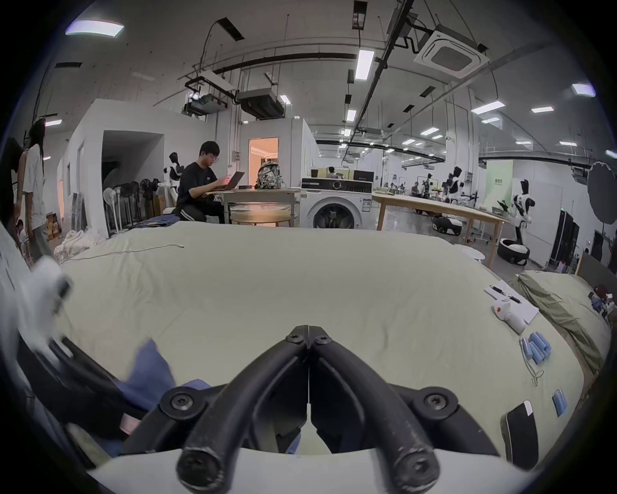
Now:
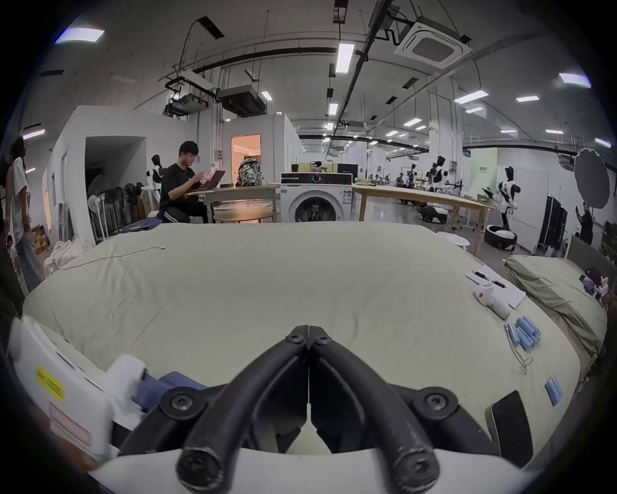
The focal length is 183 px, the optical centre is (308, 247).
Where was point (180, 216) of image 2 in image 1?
[196, 215]
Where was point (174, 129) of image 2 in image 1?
[193, 128]
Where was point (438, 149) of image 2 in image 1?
[455, 159]
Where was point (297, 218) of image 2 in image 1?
[315, 223]
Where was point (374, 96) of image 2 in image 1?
[391, 104]
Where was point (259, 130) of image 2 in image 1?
[277, 133]
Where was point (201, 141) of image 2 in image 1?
[219, 142]
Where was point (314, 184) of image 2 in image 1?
[334, 191]
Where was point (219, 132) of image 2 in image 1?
[238, 134]
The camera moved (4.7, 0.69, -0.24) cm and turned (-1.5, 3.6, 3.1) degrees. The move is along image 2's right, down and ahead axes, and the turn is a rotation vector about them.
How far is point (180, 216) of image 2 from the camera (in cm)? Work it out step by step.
In image 1: (196, 215)
Lens distortion: too large to triangulate
Estimated depth ≈ 143.3 cm
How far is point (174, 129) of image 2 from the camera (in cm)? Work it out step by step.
In image 1: (193, 128)
Lens distortion: too large to triangulate
Estimated depth ≈ 394.1 cm
